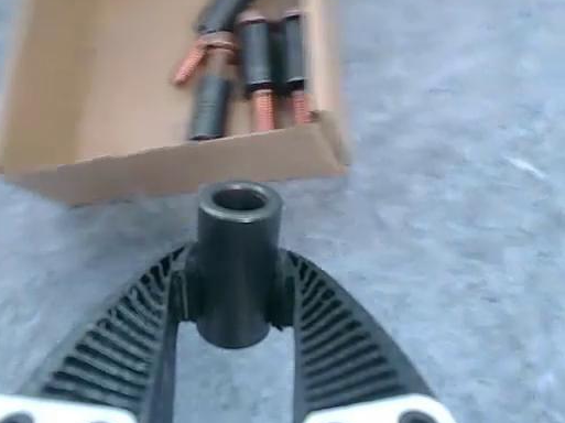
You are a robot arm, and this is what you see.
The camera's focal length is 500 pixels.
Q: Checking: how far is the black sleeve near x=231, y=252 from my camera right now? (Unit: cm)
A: 10.8 centimetres
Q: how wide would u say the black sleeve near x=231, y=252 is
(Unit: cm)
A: 1.9 centimetres
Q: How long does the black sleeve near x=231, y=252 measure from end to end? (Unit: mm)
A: 40 millimetres
